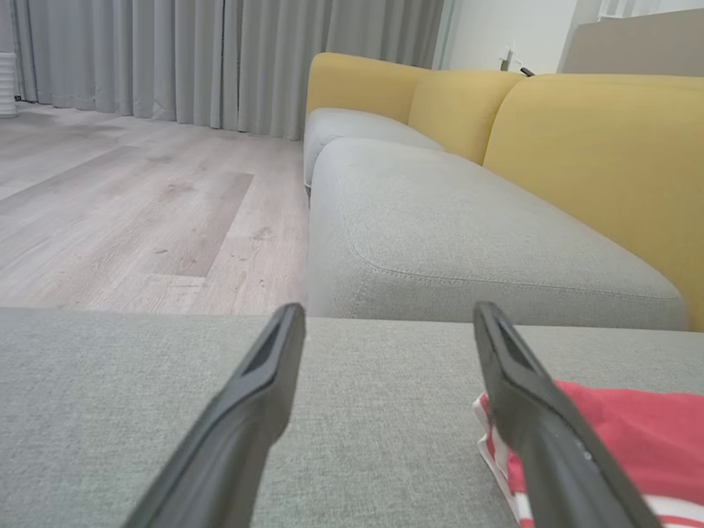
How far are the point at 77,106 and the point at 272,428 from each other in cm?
389.9

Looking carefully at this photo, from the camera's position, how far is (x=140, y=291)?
1.030m

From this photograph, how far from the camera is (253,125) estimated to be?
3411 mm

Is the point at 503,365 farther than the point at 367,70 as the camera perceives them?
No

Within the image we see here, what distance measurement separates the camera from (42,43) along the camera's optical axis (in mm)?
3048

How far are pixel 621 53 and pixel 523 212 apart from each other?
980 mm

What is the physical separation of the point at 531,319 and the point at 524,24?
1902 millimetres

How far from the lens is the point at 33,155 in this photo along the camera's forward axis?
6.401 ft

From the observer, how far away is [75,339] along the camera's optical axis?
27.2 centimetres

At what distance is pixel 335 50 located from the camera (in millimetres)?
3258

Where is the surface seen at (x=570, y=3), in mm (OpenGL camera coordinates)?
(845, 1012, -1587)

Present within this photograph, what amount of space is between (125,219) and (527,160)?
128.1 cm

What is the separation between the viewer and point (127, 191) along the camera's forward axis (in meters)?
1.698

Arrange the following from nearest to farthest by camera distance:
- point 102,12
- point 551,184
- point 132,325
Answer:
point 132,325, point 551,184, point 102,12

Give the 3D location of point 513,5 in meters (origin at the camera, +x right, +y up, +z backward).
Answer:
(0.800, 1.283, -2.065)

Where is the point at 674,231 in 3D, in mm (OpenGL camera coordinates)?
(570, 60, -701)

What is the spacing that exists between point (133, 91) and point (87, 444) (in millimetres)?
3622

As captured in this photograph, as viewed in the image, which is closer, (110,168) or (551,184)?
(551,184)

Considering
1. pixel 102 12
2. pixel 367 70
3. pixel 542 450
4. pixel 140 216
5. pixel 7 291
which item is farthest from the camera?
pixel 102 12

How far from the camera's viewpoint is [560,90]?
44.93 inches

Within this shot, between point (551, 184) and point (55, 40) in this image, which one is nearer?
point (551, 184)

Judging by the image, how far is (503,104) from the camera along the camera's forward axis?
1452 millimetres

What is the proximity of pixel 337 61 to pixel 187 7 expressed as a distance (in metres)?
1.234
